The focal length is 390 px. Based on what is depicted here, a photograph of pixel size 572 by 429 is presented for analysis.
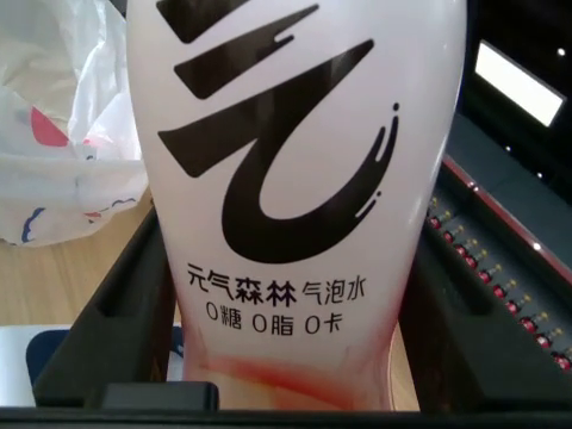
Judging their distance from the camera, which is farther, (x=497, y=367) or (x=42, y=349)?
(x=42, y=349)

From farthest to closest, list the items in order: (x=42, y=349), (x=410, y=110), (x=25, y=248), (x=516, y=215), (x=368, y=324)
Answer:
(x=516, y=215)
(x=25, y=248)
(x=42, y=349)
(x=368, y=324)
(x=410, y=110)

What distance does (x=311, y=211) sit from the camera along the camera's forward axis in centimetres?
6.7

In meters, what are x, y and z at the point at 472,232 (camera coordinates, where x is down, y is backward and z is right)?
(0.088, -1.905, 0.878)

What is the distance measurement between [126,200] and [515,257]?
1.996m

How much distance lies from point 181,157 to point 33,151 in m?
0.153

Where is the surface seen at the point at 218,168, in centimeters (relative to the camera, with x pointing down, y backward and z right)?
(-0.8, -6.5, -1.1)

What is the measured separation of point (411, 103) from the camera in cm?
6.3

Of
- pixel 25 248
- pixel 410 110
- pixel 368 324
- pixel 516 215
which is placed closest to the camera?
pixel 410 110

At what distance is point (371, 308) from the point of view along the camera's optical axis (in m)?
0.083

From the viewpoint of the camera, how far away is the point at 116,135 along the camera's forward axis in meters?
0.290

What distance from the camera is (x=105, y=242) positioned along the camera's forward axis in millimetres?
316

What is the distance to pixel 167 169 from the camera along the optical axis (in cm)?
6.9

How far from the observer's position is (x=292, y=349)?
8.2cm

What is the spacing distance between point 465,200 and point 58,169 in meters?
2.053

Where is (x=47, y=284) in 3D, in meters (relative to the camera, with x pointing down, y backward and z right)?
(0.043, -0.224, -0.146)

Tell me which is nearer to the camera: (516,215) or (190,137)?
(190,137)

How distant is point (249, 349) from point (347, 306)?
0.023 metres

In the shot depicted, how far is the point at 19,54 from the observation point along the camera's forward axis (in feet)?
1.015

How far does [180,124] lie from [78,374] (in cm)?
4.6

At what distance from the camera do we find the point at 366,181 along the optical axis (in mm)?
67

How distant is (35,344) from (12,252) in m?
0.124

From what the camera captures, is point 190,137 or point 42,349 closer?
point 190,137
